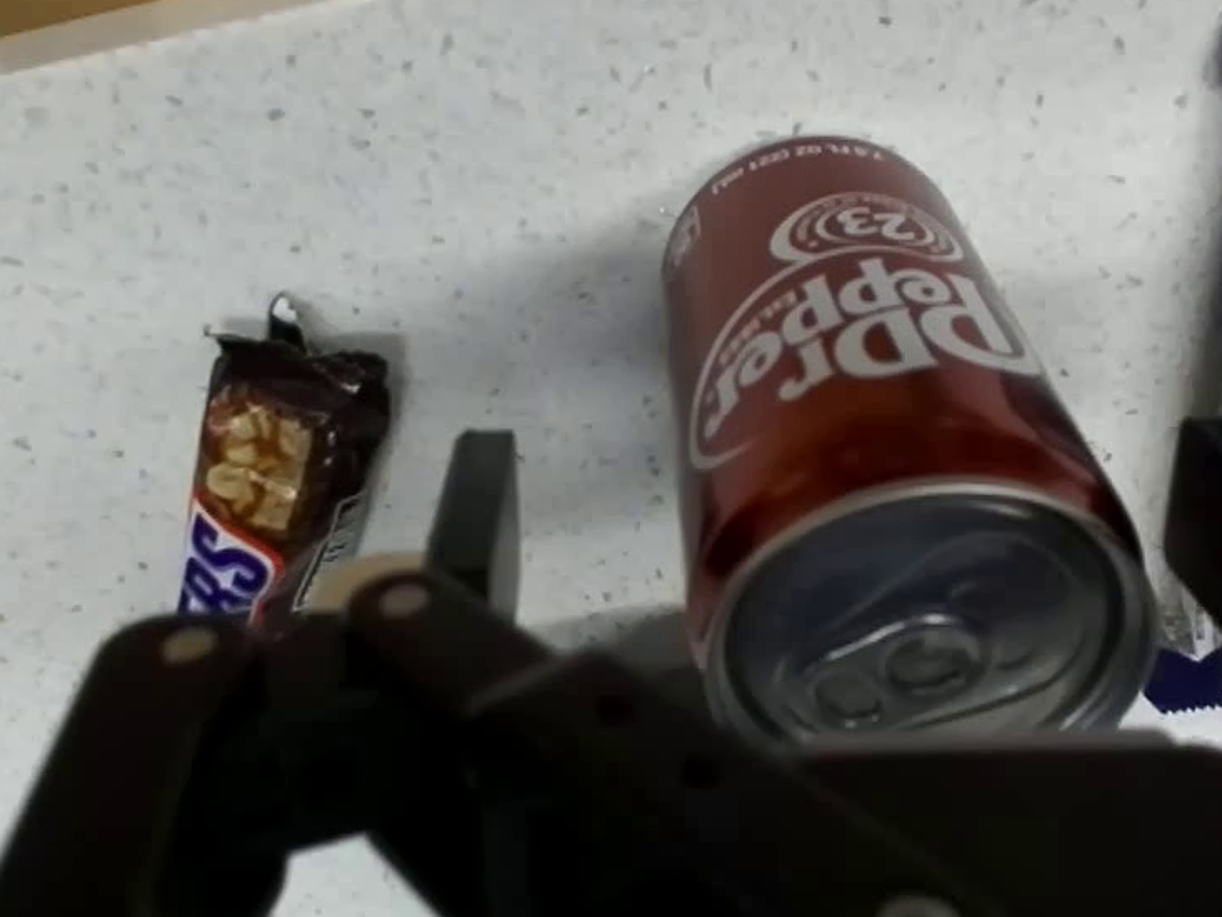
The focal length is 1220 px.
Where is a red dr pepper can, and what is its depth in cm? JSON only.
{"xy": [919, 596], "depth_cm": 14.9}
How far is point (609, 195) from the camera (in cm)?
22.8
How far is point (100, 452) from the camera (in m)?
0.26
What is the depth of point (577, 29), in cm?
21.2
